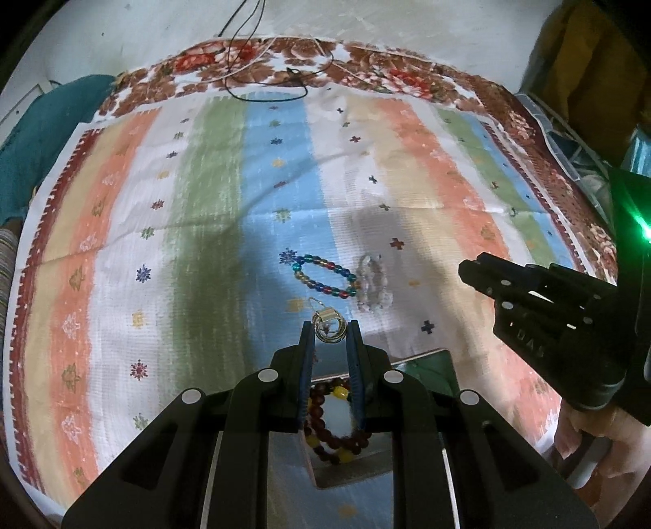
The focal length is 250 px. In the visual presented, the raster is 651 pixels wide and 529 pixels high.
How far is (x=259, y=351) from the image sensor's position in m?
0.234

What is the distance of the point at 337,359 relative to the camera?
24.6cm

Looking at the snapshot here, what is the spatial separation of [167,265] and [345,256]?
8.64 inches

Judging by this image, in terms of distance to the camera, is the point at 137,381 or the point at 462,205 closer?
the point at 137,381

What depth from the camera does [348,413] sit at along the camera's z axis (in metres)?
0.217

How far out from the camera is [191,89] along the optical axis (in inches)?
17.74

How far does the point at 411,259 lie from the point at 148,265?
33.6cm

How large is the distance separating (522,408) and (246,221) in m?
0.458

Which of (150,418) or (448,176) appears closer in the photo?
(150,418)

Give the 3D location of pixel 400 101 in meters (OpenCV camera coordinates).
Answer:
(0.190, -0.450, 0.548)

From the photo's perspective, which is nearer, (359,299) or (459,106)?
(359,299)

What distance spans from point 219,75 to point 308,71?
25.0 centimetres

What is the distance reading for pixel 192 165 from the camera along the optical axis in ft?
1.097

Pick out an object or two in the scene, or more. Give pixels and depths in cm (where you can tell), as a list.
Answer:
- open box (423, 362)
- striped cloth (204, 228): 28.9 cm
- black cable (271, 100)
- clear crystal bracelet (372, 285)
- multicoloured bead bracelet (324, 277)
- small gold earring (328, 322): 12.6 cm

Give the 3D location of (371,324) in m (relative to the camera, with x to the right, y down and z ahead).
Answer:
(0.045, 0.062, 0.267)

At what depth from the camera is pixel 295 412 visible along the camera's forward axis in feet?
0.218

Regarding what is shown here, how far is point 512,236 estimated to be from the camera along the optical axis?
385 mm

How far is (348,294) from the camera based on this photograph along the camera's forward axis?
0.916ft
